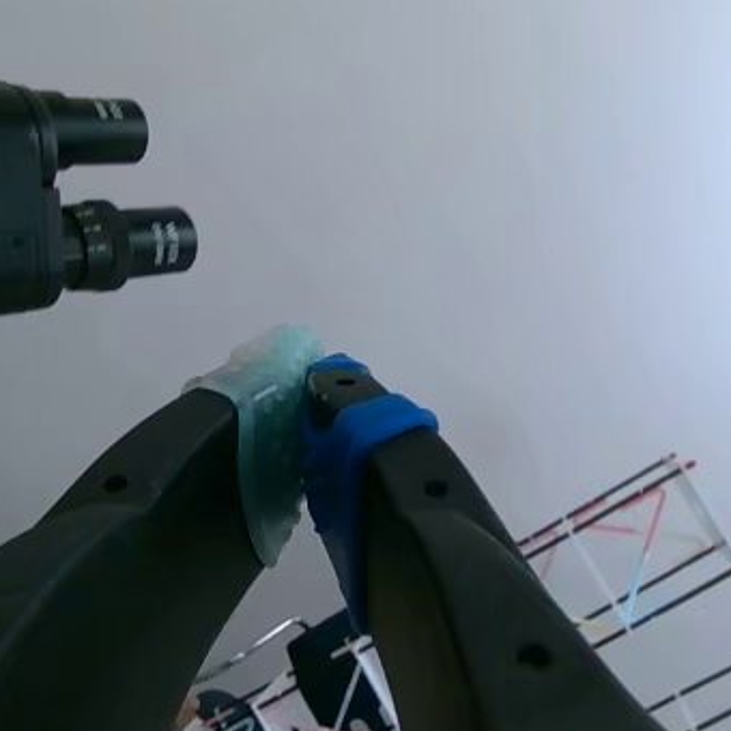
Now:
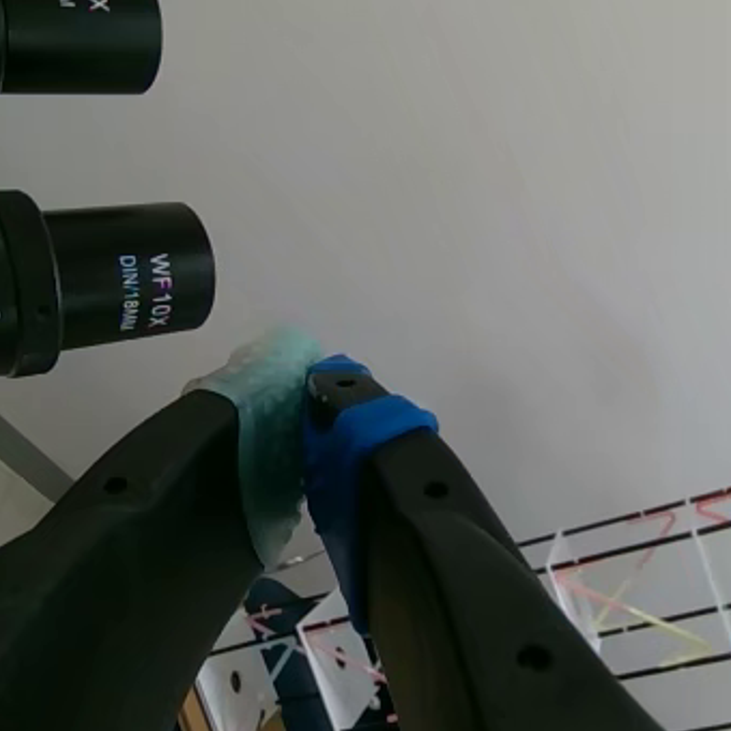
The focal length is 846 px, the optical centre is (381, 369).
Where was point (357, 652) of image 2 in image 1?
[310, 728]
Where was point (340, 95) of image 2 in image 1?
[217, 234]
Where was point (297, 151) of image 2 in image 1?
[187, 286]
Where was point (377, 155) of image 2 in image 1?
[255, 280]
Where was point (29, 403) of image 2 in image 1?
out of view
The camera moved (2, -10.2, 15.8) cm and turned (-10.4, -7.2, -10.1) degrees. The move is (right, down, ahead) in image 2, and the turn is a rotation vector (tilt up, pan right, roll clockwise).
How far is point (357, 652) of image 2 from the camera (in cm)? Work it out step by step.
Same point in image 1: (310, 728)
Lens distortion: small
Without the rotation = (310, 728) rotated by (10.4, 7.2, 10.1) degrees = (372, 549)
Parallax in y = 549 − 652 = -103 px
Pixels from centre = 549 − 369 = 180 px
Depth = (focal length × move down − pixels from centre × move ahead) / parallax = (846 × (-10.2) − 180 × 15.8) / (-103) = (-8629.2 − 2844) / (-103) = -11473.2 / (-103) = 111.4 cm
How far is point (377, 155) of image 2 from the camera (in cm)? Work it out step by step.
Same point in image 1: (255, 280)
Lens distortion: small
Without the rotation = (255, 280) rotated by (10.4, 7.2, 10.1) degrees = (391, 110)
Parallax in y = 110 − 155 = -45 px
Pixels from centre = 110 − 369 = -259 px
Depth = (focal length × move down − pixels from centre × move ahead) / parallax = (846 × (-10.2) − (-259) × 15.8) / (-45) = (-8629.2 − (-4092.2)) / (-45) = -4537 / (-45) = 100.8 cm
